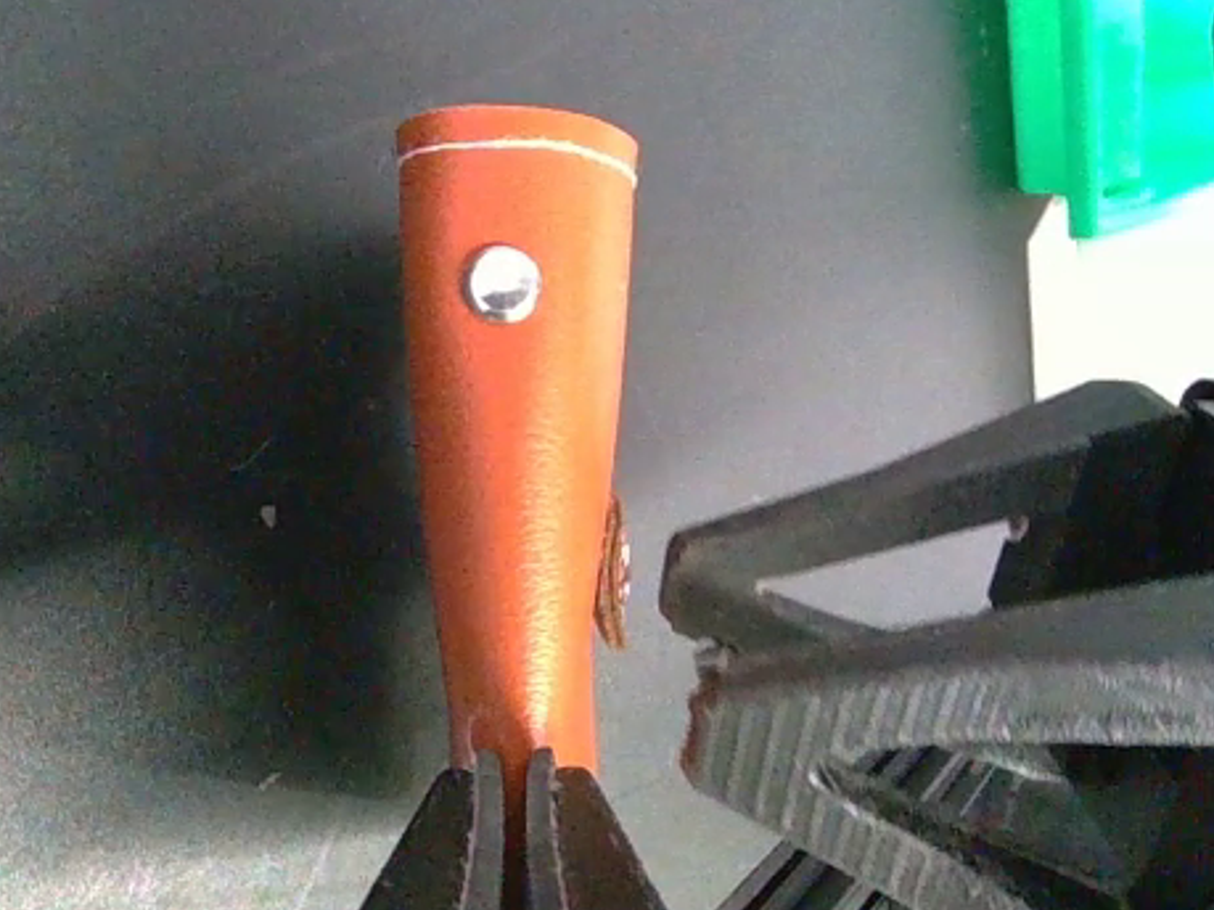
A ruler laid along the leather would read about six centimetres.
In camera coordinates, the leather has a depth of nine centimetres.
